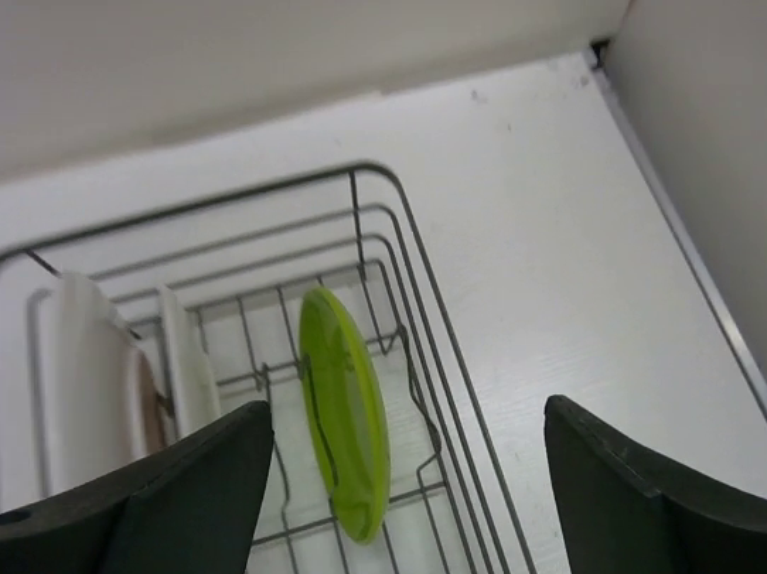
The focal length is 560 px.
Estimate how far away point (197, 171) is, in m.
0.466
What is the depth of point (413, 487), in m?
0.383
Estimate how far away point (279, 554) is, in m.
0.365
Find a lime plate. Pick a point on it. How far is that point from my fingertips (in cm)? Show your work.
Where the fingertips would meet: pixel (407, 410), depth ~ 14.9 cm
Lime plate: pixel (344, 403), depth ~ 30.0 cm
Ahead = object depth - fingertip depth = 30.0 - 14.9 = 15.1 cm
Right of the fingertips ~ -3.9 cm
Down from the fingertips ~ 1.6 cm
Total distance = sqrt(ahead**2 + right**2 + down**2) = sqrt(15.1**2 + (-3.9)**2 + 1.6**2) = 15.7 cm
